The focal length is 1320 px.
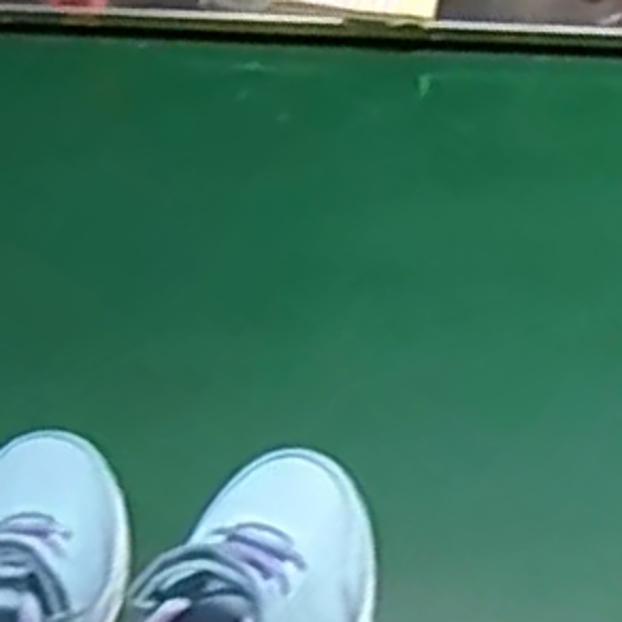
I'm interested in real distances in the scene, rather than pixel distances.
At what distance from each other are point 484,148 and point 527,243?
9.5cm

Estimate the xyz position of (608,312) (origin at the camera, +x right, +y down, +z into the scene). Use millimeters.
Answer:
(192, 1, 881)

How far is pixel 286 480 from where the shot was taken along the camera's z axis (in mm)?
637

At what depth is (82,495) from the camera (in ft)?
2.052

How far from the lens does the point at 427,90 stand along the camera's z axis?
3.271 ft

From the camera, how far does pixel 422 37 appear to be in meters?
1.039

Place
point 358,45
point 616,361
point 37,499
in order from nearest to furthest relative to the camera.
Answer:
point 37,499 < point 616,361 < point 358,45

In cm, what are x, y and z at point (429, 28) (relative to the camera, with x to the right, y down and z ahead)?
(9.0, -21.7, 104.1)

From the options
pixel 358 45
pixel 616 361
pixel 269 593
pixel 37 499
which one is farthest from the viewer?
pixel 358 45

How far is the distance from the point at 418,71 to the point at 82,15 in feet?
0.900

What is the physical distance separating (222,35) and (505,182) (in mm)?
290

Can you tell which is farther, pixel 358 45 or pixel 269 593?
pixel 358 45

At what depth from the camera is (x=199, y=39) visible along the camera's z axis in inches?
42.68

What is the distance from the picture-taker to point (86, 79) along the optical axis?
107.8 centimetres

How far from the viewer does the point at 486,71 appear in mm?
1017

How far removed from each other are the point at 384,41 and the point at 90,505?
1.792 ft

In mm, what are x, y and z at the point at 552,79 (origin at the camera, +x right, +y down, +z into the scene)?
(180, -172, 1019)

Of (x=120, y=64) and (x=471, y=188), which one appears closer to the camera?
(x=471, y=188)

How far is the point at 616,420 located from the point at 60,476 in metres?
0.367

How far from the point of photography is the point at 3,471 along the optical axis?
24.98 inches

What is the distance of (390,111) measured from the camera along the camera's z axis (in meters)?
0.981

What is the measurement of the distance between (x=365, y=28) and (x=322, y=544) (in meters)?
0.542

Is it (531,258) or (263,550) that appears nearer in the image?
(263,550)
